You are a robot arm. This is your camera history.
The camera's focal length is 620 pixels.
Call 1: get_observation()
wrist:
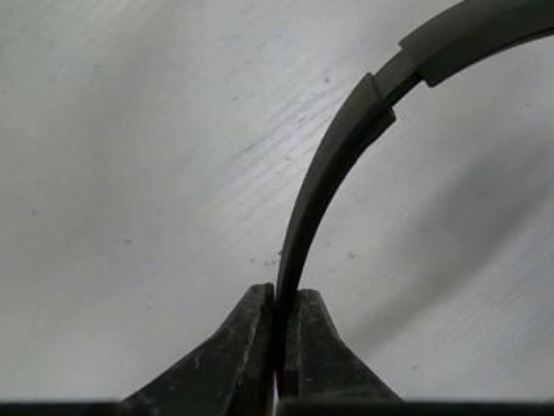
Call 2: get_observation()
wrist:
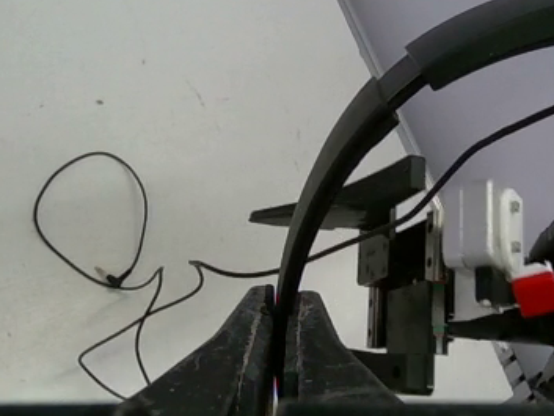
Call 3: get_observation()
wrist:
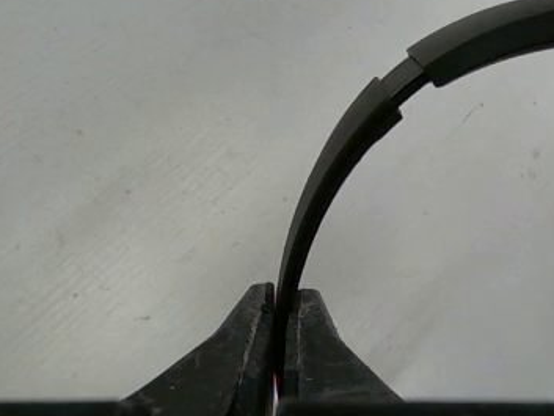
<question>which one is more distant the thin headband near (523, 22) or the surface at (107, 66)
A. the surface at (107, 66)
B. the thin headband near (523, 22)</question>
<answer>A</answer>
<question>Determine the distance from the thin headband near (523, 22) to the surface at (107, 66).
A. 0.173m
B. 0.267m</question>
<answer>B</answer>
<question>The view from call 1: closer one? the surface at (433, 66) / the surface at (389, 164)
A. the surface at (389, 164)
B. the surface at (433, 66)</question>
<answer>B</answer>
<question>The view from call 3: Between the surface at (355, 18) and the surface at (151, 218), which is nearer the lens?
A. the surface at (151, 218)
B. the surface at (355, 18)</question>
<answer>A</answer>
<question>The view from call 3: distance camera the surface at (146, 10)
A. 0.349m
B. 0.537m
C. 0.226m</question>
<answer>A</answer>
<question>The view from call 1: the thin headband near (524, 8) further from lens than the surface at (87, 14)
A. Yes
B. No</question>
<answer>B</answer>
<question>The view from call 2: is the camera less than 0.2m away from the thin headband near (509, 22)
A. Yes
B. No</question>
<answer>A</answer>
